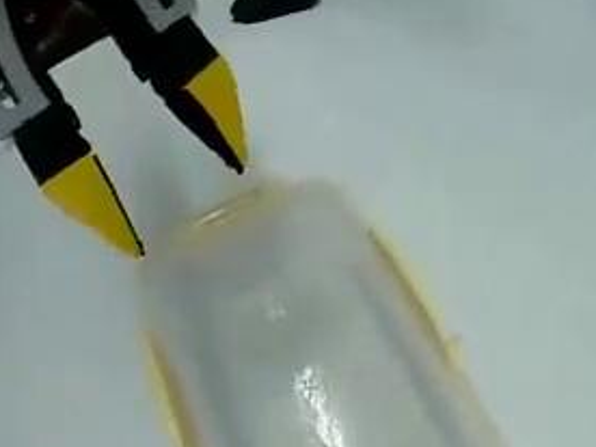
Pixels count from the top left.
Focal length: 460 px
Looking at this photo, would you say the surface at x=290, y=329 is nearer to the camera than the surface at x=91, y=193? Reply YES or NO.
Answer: NO
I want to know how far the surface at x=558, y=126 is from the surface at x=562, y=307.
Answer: 0.170 m
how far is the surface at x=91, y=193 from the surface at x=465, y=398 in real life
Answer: 0.199 m
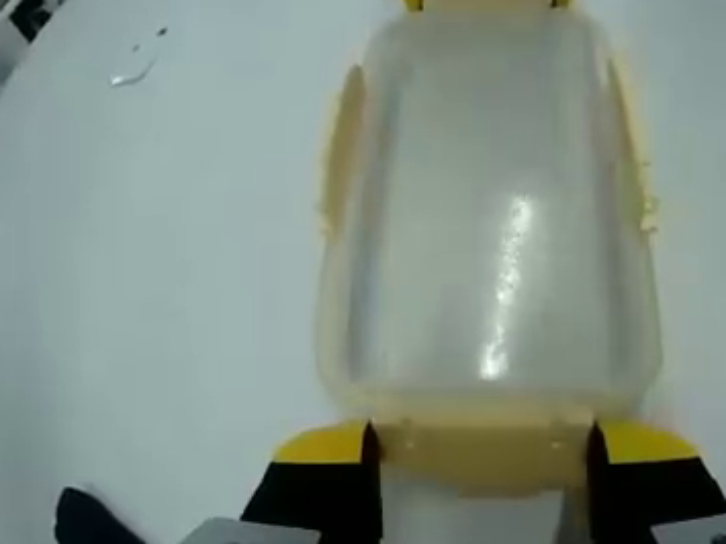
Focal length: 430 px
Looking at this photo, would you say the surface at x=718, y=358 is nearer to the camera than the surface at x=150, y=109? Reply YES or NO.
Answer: YES
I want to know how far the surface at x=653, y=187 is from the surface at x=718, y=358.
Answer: 0.076 m
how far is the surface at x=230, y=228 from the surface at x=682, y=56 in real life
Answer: 0.248 m
